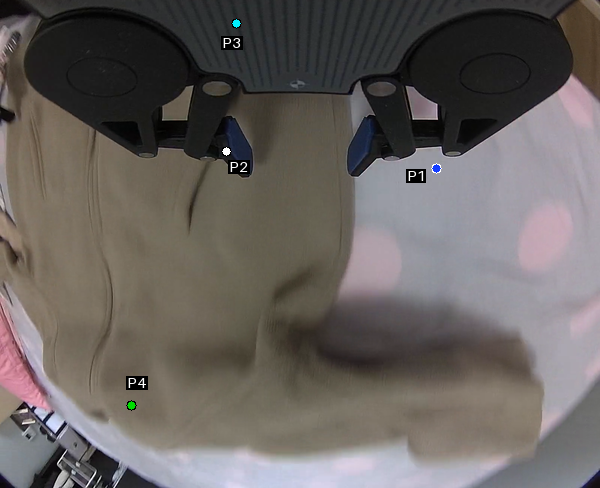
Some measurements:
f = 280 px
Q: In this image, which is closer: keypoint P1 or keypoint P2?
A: Keypoint P2.
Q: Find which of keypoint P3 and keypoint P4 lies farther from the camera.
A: Keypoint P4.
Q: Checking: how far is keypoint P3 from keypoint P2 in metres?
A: About 0.064 m.
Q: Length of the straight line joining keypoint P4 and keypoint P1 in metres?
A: About 0.360 m.
